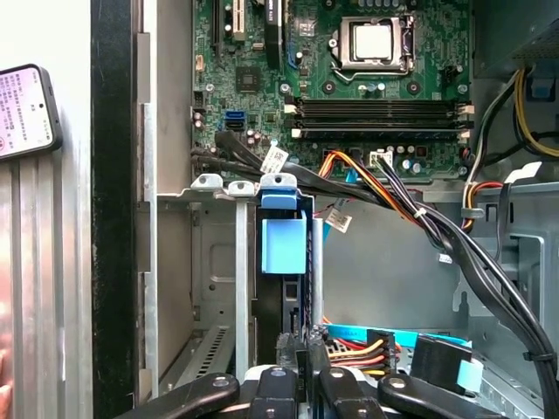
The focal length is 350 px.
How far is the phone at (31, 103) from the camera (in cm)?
31.5
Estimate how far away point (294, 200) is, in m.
0.162
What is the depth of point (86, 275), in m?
0.323
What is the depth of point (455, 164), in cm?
30.5
